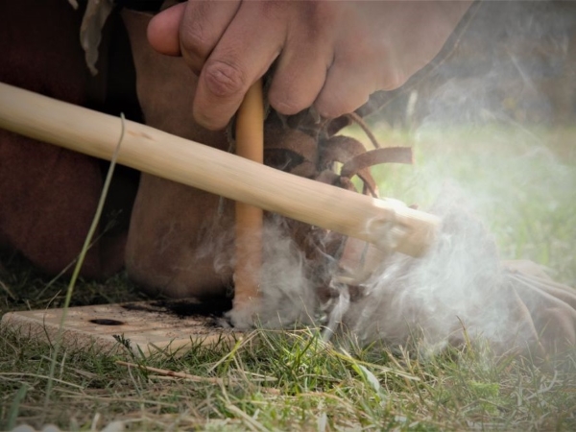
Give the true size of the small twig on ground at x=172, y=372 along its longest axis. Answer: Approximately 4.7 centimetres.
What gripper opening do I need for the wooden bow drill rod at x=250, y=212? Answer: 1.3 centimetres, roughly.
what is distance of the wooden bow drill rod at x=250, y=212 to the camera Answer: 61.4 centimetres or so.
